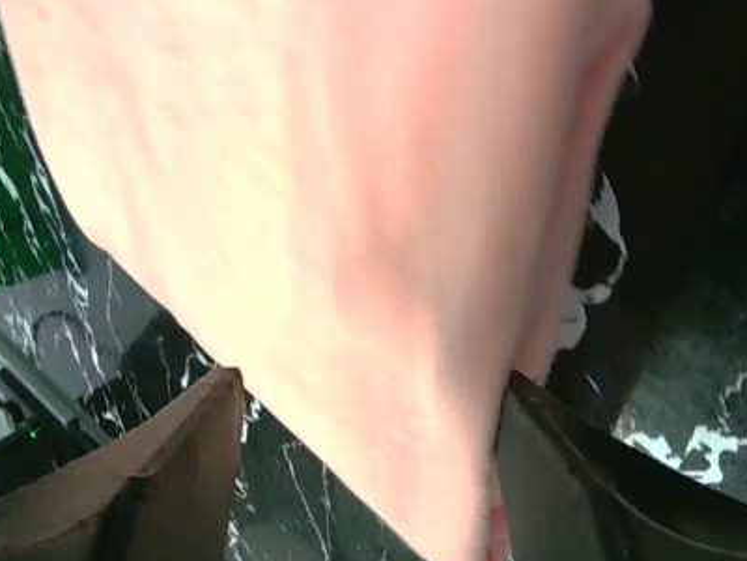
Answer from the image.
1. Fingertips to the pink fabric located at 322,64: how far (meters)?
0.067
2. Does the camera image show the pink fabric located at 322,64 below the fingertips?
no
